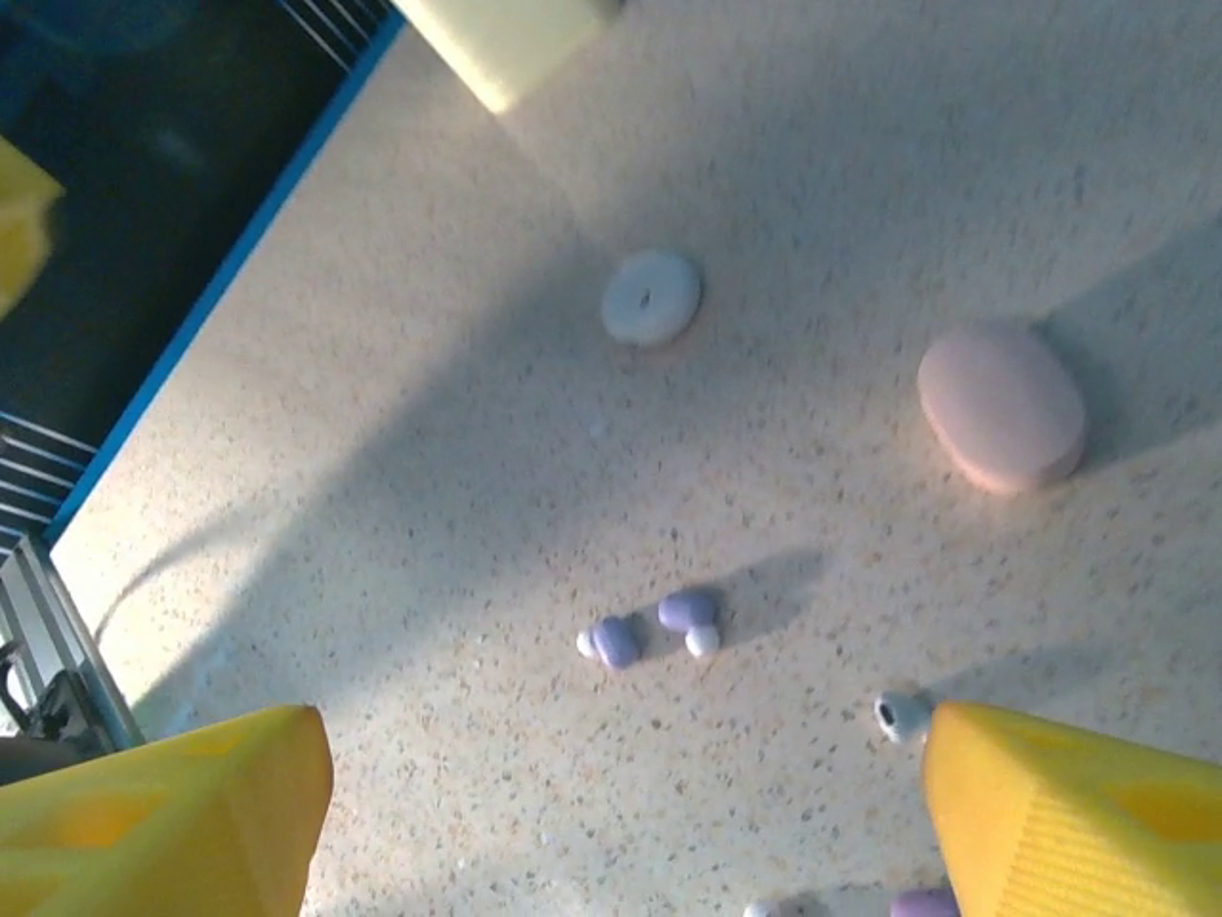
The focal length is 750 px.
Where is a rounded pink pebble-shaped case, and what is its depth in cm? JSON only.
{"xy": [1003, 405], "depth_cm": 23.4}
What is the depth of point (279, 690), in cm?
39.6
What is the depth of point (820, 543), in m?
0.274
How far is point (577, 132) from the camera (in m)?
0.461
